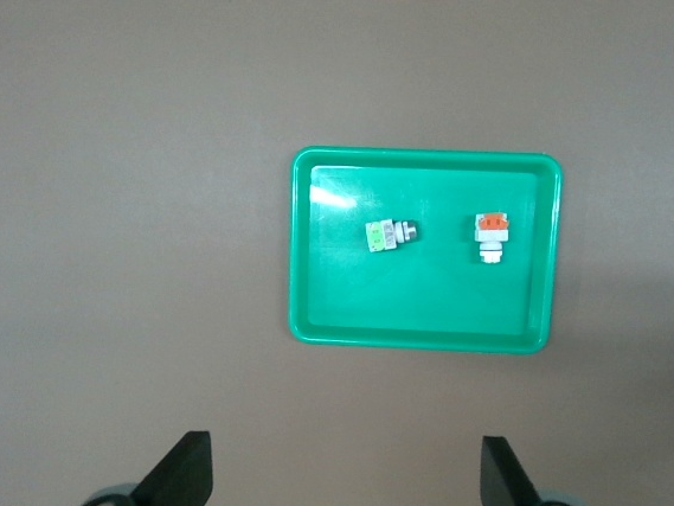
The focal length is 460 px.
Q: Is the green tray seen at [425, 295]'s width under 7.9 inches?
A: Nope
